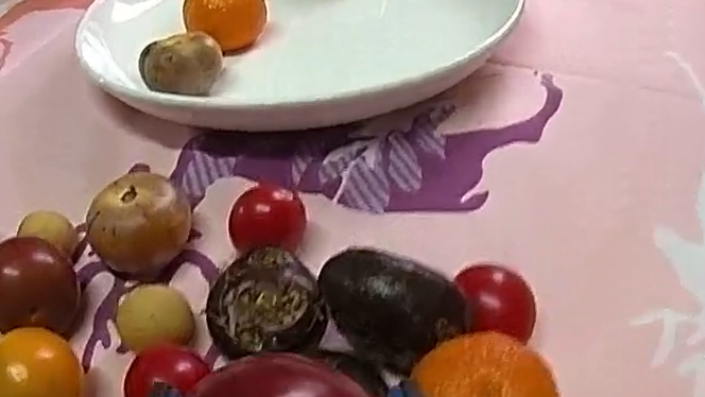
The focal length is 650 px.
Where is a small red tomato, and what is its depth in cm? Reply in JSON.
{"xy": [265, 214], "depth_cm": 23.6}
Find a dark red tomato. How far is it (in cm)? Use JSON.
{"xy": [166, 363], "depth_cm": 19.5}
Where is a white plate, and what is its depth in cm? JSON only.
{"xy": [342, 51], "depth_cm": 34.9}
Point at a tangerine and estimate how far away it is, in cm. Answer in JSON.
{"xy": [489, 392], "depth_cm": 16.5}
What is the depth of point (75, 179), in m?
0.306
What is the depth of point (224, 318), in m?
0.212
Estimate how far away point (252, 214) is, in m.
0.238
